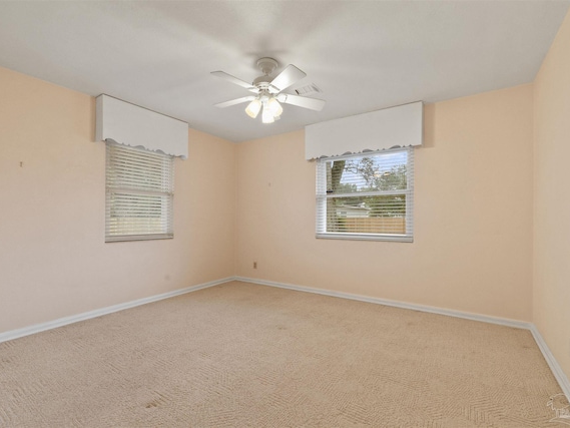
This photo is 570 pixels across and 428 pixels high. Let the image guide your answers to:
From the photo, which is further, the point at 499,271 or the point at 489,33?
the point at 499,271

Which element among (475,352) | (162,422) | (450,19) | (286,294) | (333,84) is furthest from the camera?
(286,294)

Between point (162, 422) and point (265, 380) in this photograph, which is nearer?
point (162, 422)

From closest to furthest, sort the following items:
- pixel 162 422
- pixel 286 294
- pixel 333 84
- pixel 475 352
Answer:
pixel 162 422 < pixel 475 352 < pixel 333 84 < pixel 286 294

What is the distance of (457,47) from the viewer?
2671 mm

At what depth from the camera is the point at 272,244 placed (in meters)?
5.14

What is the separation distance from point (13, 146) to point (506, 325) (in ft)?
16.7

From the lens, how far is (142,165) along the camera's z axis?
4165 millimetres

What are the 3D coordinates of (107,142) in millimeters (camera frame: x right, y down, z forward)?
(-2030, -814, 3751)

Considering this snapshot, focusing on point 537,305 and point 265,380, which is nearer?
point 265,380

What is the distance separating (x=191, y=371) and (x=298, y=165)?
3188 millimetres

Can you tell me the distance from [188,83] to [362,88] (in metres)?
1.76

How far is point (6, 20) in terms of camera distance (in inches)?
92.9

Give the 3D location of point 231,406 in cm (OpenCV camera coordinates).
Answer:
(-33, 121, 207)

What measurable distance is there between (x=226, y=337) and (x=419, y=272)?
7.59 ft

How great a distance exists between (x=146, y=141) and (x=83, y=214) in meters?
1.10

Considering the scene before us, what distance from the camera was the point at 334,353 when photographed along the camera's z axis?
2.74 meters

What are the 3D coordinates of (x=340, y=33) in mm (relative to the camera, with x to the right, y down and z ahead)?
(413, -1356, 2480)

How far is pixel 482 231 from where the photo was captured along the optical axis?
3.52 metres

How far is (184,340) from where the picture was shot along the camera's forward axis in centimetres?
299

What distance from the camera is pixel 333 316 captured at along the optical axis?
12.0ft

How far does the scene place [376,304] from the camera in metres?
4.11

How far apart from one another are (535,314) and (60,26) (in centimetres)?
474
